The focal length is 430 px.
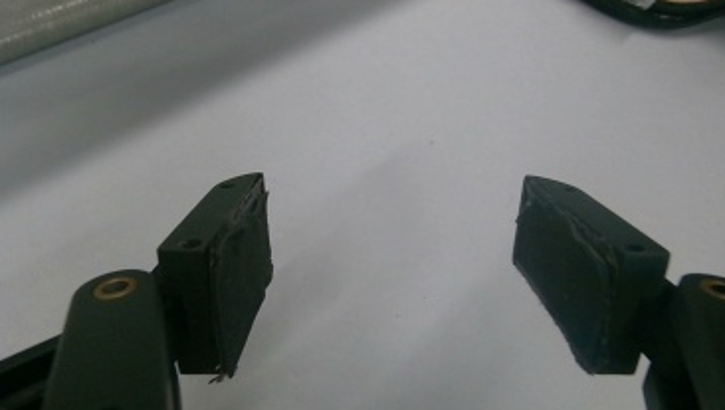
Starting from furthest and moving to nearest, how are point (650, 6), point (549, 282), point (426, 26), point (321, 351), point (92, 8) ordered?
point (650, 6) → point (426, 26) → point (92, 8) → point (321, 351) → point (549, 282)

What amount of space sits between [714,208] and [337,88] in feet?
0.576

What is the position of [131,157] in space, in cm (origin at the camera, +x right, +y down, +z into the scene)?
(-7.7, -1.6, 14.4)

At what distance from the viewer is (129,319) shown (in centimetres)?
6.4

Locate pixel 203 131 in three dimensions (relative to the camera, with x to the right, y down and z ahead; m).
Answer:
(-0.057, -0.026, 0.153)

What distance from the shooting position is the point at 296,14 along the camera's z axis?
182 millimetres

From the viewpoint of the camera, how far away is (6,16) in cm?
14.8

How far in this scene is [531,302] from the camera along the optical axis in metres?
0.155

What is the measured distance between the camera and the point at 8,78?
14.5cm

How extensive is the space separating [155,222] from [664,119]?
227 millimetres

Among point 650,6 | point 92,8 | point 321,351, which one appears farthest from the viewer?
point 650,6

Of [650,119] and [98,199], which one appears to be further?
[650,119]

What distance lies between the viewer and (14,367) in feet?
0.205

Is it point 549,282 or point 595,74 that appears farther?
point 595,74

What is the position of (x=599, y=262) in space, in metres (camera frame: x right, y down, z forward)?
(0.042, 0.010, 0.075)

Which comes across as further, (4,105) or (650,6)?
(650,6)

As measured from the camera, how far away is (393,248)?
0.496ft

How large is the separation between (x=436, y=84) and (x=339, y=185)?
0.215ft

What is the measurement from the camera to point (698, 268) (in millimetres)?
176

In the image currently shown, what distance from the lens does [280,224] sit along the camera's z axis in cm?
14.6

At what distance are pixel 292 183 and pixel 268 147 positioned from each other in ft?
0.053

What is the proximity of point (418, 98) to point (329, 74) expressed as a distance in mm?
38

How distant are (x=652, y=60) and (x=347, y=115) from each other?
0.553ft
